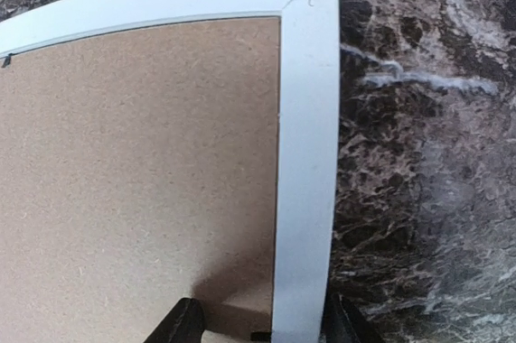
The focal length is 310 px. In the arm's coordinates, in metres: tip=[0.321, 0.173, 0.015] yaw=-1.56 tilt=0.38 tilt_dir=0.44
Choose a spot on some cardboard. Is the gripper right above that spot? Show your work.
Cardboard: at (129, 142)
Going straight down, the gripper lands at: (264, 312)
Error right in the picture ≈ -0.042 m
Error up in the picture ≈ 0.056 m
Picture right, in the arm's axes = (cos(yaw), sin(yaw)) = (cos(-1.56), sin(-1.56)) = (0.011, -1.000)
Picture up, in the arm's axes = (-sin(yaw), cos(yaw)) = (1.000, 0.011)
Move = error right · picture right + error up · picture up = -0.042 · (0.011, -1.000) + 0.056 · (1.000, 0.011) = (0.056, 0.043) m
Goal = tip + move = (0.321, 0.173) + (0.056, 0.043) = (0.377, 0.216) m
Length of the move = √(0.056² + 0.043²) = 0.071 m
Lined up (within 0.02 m)? 0.071 ≥ 0.02, so no
